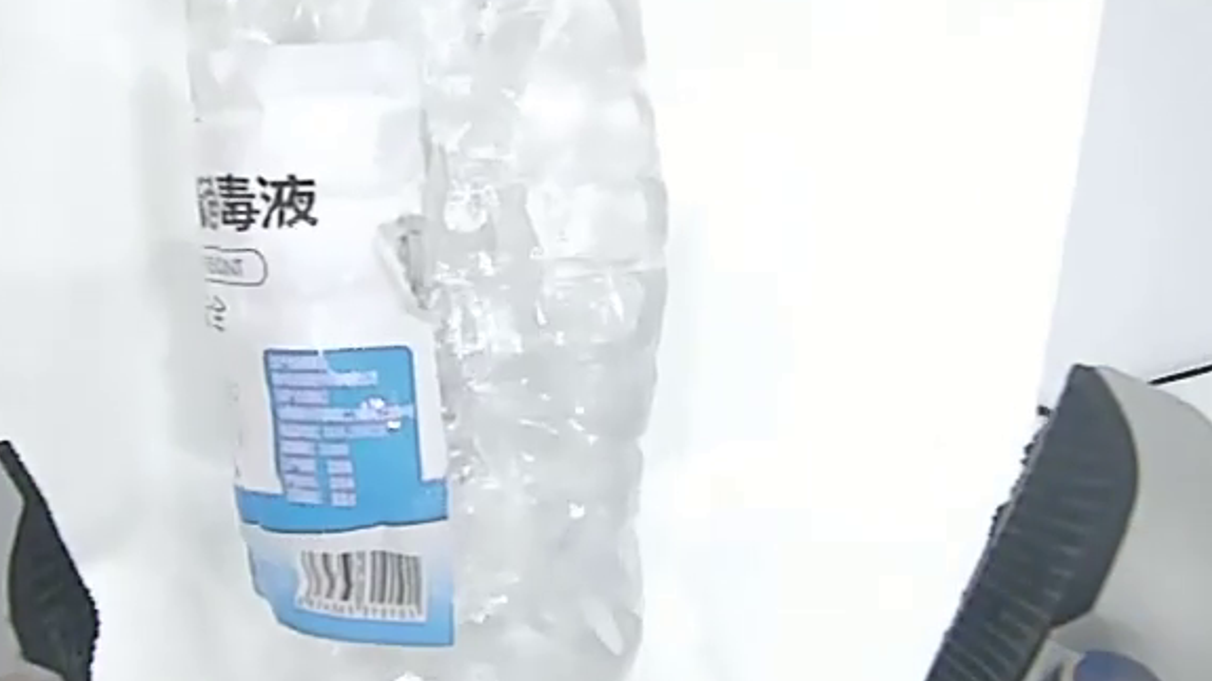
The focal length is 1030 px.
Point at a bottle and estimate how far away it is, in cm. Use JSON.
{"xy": [426, 127], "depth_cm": 15.5}
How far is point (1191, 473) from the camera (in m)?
0.086
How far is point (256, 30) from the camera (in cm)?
15.2
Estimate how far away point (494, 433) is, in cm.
16.7
